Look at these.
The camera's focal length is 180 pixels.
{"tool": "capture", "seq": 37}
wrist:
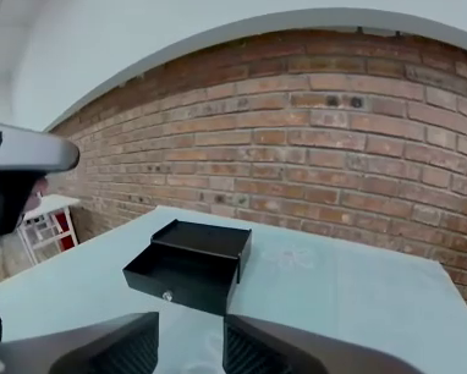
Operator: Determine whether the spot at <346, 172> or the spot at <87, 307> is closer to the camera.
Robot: The spot at <87, 307>.
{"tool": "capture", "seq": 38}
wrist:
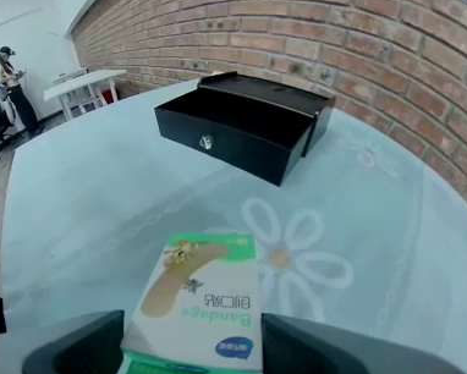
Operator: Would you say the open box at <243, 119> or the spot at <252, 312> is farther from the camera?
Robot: Farther: the open box at <243, 119>
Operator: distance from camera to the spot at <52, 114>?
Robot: 96.3 inches.
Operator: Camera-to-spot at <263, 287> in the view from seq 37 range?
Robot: 14.7 inches.
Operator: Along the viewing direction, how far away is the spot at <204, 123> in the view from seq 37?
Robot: That's 28.0 inches.
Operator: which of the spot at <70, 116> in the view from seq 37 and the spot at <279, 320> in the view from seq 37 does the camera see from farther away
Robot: I think the spot at <70, 116> in the view from seq 37.
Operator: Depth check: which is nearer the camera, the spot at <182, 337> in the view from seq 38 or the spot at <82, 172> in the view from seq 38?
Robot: It's the spot at <182, 337> in the view from seq 38.
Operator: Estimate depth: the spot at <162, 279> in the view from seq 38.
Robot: I'd say 3.5 inches.
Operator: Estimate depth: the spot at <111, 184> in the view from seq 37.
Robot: Around 41.5 inches.
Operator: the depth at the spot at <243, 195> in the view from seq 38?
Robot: About 9.0 inches from the camera.
